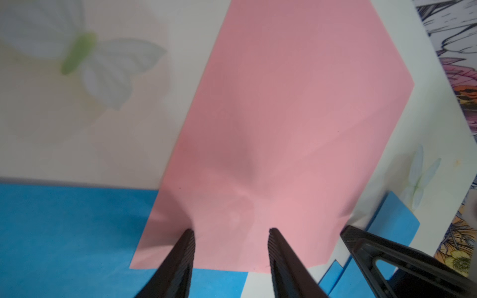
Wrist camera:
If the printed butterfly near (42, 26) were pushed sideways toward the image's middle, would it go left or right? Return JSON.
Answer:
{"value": "right"}
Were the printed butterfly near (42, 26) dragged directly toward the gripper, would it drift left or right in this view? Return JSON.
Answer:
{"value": "right"}
